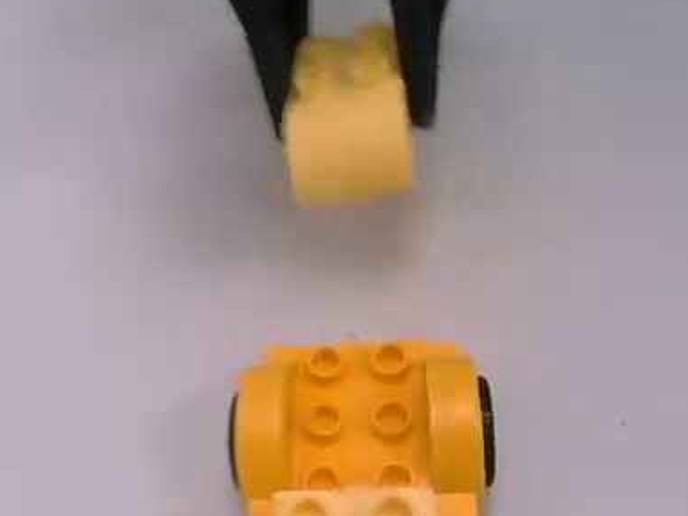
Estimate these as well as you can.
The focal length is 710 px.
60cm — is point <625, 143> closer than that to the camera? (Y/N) Y
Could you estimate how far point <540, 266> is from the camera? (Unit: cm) Close to 22.2cm.
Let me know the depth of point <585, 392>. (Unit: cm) 19.1cm.
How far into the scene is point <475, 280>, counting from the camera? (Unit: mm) About 221mm.
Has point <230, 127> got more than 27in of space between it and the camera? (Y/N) N
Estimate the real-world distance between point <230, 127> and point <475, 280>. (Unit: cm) I'd say 12.3cm.
